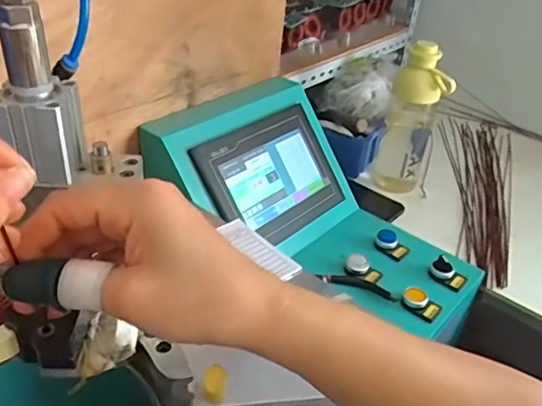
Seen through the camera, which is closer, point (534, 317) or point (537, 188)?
point (534, 317)

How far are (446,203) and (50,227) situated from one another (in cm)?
74.3

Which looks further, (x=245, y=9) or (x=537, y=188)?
(x=537, y=188)

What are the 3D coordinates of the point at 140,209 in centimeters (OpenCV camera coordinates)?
(-5.9, 0.3, 24.5)

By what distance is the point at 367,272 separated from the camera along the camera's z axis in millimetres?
664

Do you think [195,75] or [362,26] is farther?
[362,26]

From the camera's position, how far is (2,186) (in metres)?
0.221

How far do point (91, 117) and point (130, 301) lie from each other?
0.376 meters

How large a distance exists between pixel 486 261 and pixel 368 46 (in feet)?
1.753

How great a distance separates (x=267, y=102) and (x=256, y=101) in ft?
0.049

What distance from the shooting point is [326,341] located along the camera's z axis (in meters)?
0.257

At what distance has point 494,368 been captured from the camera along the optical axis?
0.297 meters

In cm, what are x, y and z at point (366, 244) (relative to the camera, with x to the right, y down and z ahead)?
(12.6, 5.5, 71.6)

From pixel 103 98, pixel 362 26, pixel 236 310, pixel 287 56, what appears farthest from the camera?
pixel 362 26

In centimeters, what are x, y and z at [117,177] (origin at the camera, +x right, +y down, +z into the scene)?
(-10.5, -1.8, 37.4)

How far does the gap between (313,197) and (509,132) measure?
0.609 m

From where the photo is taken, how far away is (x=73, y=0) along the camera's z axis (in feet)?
1.646

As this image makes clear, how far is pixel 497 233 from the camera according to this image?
0.800 meters

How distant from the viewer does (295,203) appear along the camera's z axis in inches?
28.05

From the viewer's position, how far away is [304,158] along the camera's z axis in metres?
0.737

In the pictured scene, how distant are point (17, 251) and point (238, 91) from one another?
1.735ft

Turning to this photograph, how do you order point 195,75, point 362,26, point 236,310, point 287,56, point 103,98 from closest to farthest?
point 236,310
point 103,98
point 195,75
point 287,56
point 362,26

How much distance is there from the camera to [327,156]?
2.542ft
